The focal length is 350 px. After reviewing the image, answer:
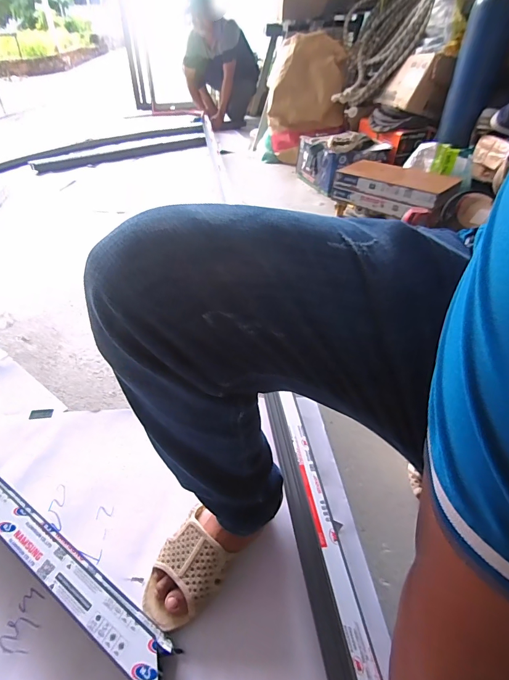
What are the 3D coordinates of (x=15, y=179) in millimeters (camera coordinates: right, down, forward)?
(-1506, -1004, 2047)

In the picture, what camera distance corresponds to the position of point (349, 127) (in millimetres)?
2160

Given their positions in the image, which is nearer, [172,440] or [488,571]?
[488,571]

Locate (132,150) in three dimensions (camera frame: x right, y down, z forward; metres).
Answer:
(-0.899, -1.372, 2.474)

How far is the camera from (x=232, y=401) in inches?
12.18

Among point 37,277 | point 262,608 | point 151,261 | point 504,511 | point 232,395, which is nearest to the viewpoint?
point 504,511

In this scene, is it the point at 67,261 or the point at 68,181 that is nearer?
the point at 67,261

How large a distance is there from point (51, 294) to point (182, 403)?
1.099 m

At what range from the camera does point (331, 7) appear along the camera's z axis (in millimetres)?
2140

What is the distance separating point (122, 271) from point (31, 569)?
0.516 metres

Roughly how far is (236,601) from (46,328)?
2.953 ft

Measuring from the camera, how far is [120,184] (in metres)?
2.040

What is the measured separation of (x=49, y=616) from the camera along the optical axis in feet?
1.601

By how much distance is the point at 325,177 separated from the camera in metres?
1.810

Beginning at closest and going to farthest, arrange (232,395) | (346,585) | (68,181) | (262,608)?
(232,395), (346,585), (262,608), (68,181)

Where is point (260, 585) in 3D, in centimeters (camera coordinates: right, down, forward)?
(0.6, 38.7, 54.8)

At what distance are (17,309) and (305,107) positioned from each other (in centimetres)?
195.4

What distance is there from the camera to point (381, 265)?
0.314 metres

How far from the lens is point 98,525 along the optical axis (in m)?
0.587

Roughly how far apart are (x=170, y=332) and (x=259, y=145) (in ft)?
8.313

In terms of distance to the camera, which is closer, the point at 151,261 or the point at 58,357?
the point at 151,261

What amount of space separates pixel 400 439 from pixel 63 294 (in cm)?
115.4

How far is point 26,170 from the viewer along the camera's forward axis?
215.6cm
